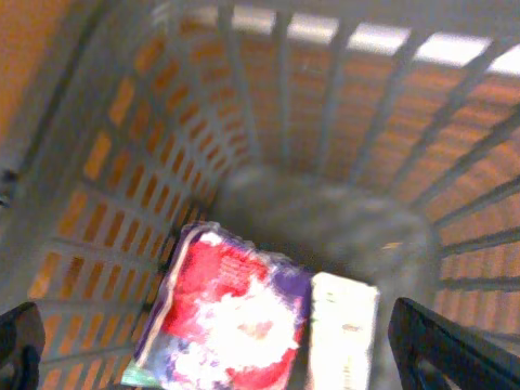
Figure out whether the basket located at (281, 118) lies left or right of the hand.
right
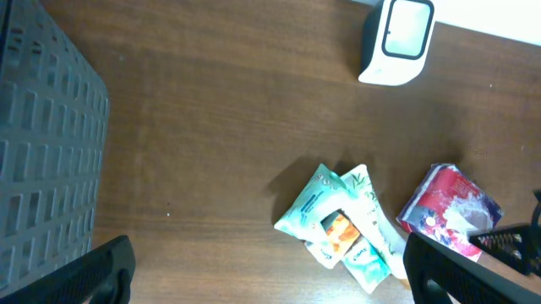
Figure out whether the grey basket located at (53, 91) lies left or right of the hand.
left
